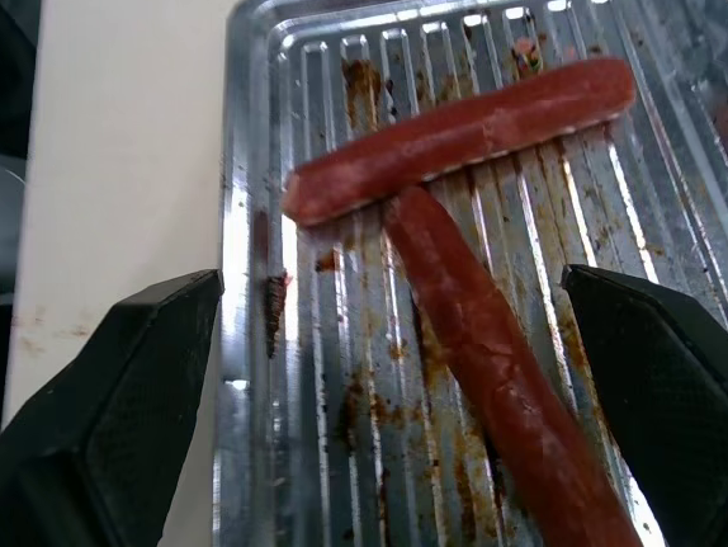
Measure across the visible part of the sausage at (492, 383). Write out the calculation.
True size ≈ 1.8 cm
Opposite edges: (468, 398), (535, 360)
Size in pixels = √((535 - 468)² + (398 - 360)²) = 77 px
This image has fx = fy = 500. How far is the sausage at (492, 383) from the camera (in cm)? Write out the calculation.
Distance = focal length × true size / size in pixels = 500 × 1.8 / 77 = 11.7 cm
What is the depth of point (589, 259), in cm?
12.8
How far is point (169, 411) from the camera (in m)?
0.073
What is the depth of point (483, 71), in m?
0.152
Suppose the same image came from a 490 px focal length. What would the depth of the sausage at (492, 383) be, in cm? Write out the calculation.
Distance = focal length × true size / size in pixels = 490 × 1.8 / 77 = 11.5 cm
